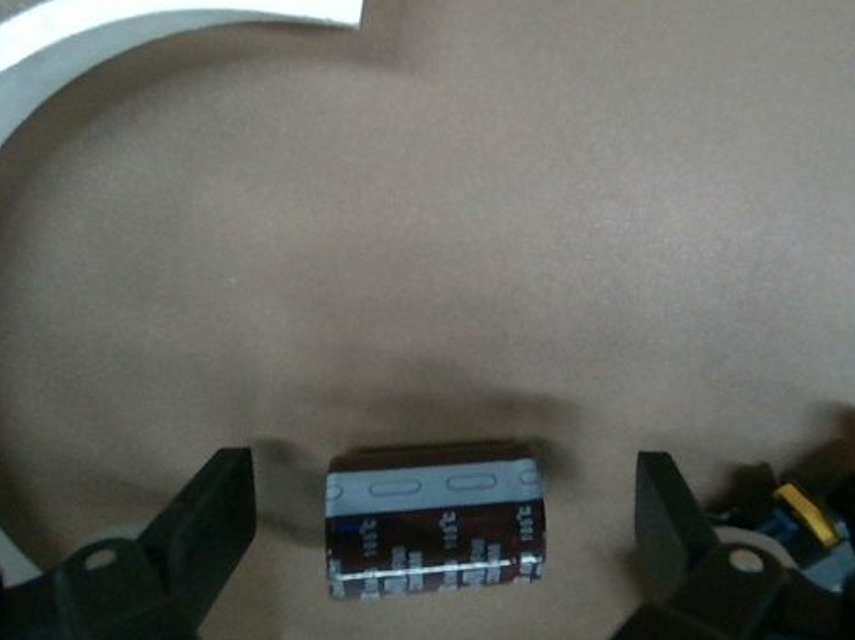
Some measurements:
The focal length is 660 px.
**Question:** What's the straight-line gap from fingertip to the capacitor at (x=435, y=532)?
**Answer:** approx. 0.032m

